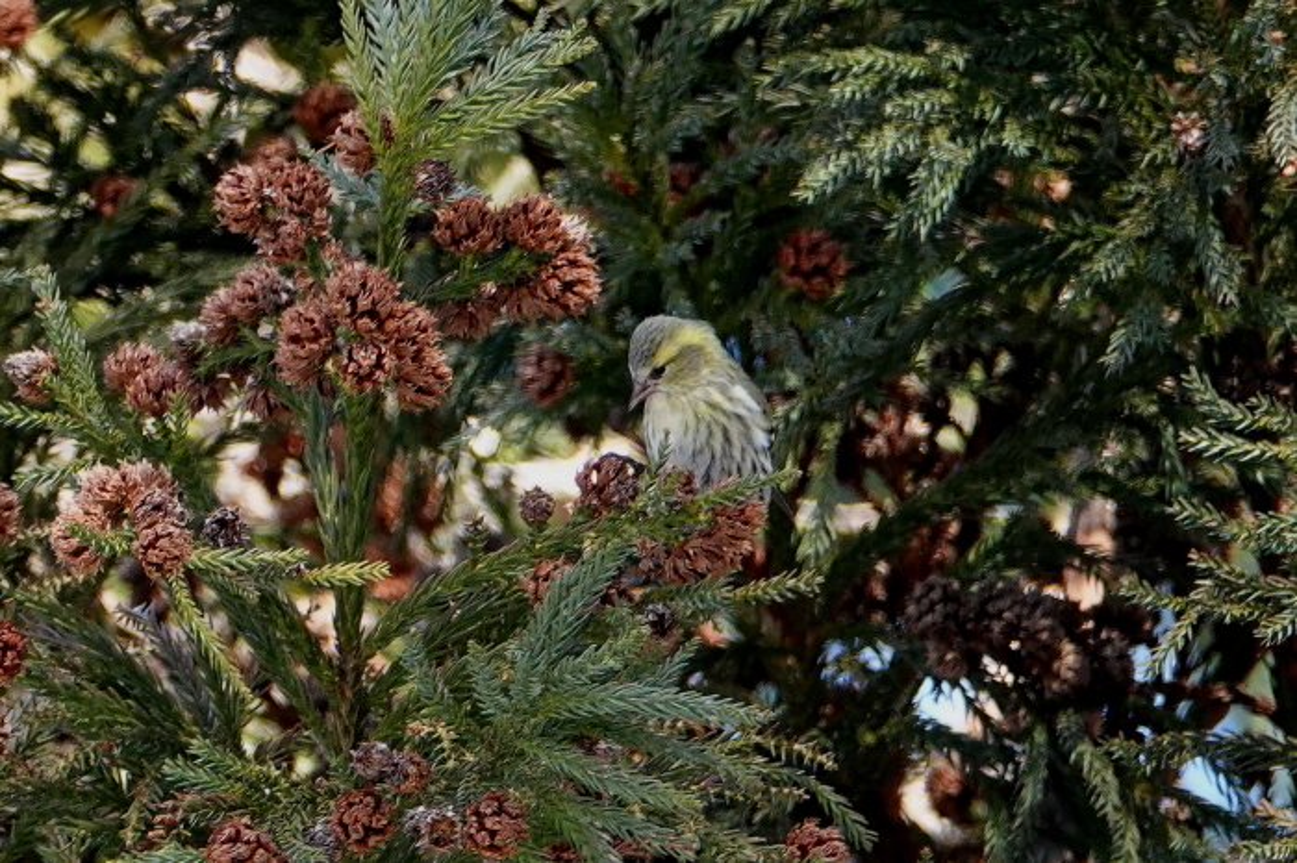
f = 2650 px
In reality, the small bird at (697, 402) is 4 cm wide.
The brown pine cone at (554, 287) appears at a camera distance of 76 cm.
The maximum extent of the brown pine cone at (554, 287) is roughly 3 cm.
